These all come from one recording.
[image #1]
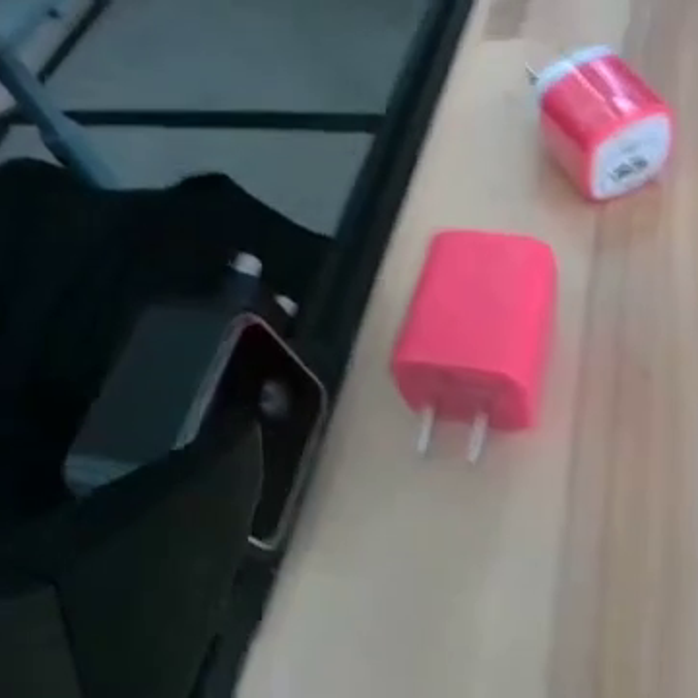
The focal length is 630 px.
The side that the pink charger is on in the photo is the right.
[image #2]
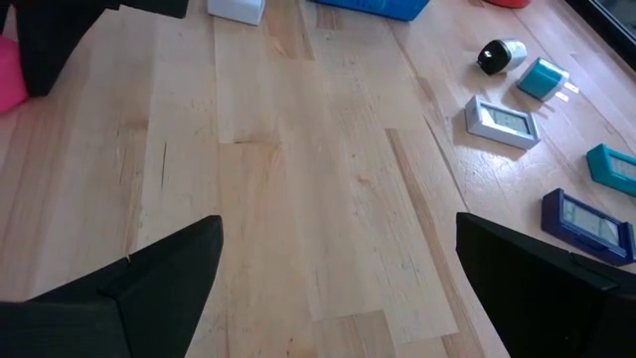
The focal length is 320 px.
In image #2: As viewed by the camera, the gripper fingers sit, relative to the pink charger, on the right.
